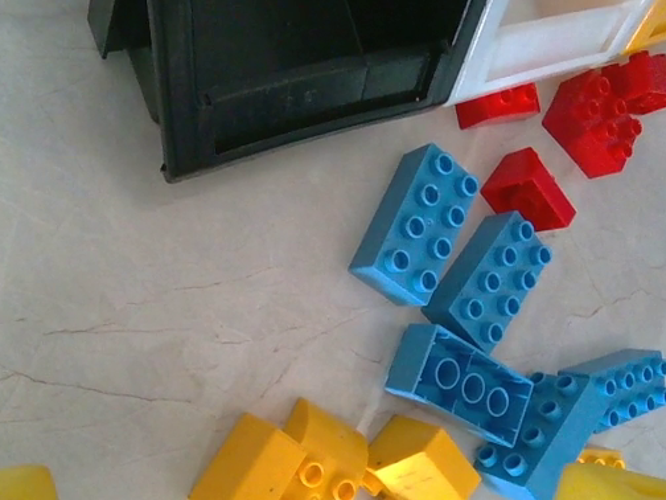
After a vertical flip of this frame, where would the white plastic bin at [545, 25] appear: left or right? right
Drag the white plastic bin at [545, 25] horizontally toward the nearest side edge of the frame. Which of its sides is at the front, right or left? right
